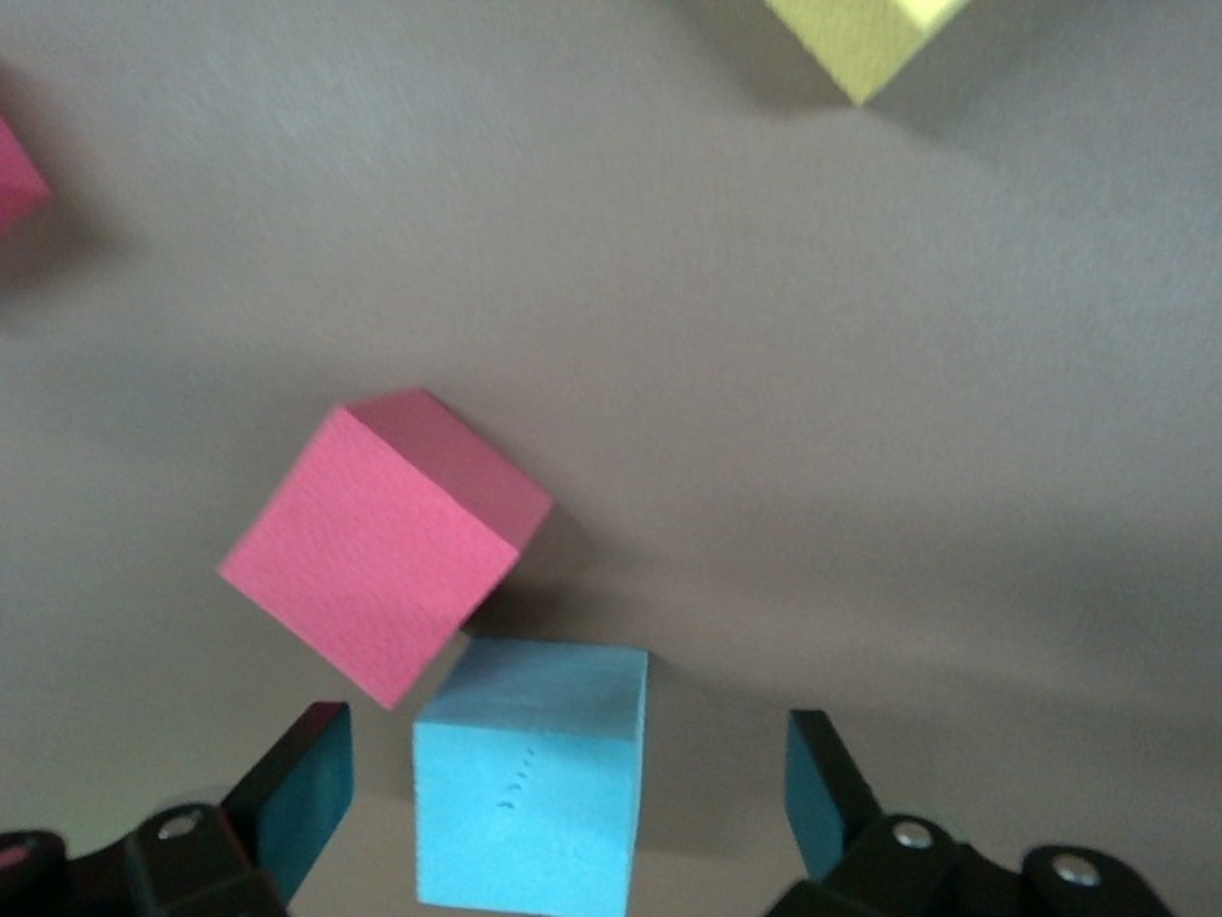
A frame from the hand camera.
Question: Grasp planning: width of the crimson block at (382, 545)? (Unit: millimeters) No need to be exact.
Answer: ~59 millimetres

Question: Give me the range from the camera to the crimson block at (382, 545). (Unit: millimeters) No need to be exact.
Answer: ~191 millimetres

